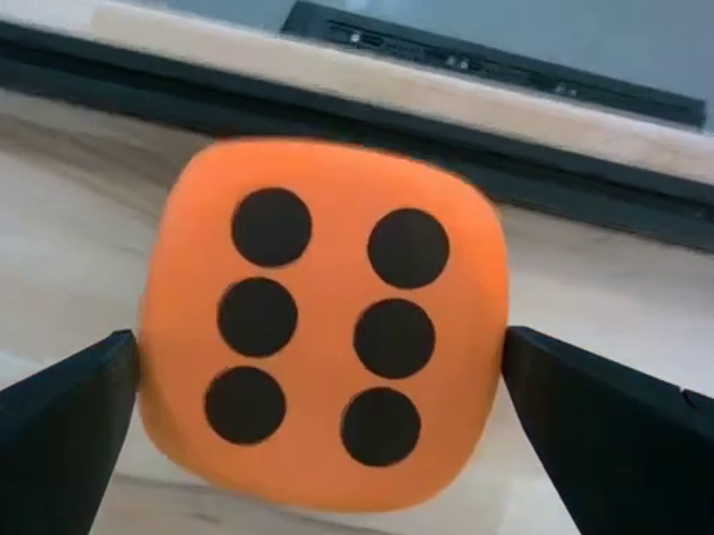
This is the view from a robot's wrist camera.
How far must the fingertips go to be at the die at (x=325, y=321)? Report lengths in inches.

0.4in

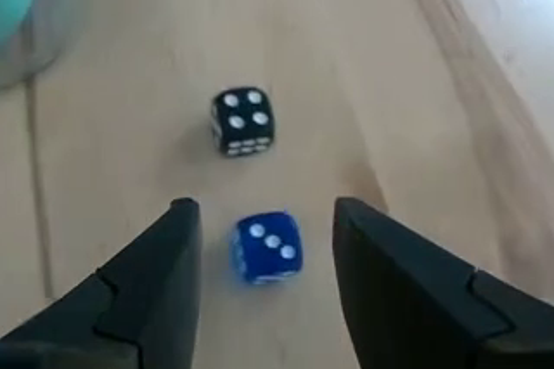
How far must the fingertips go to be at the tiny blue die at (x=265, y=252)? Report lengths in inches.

0.7in

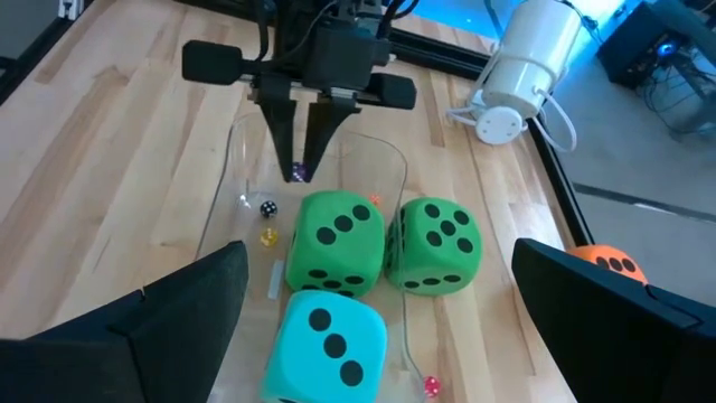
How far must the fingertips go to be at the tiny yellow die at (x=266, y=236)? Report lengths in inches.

11.6in

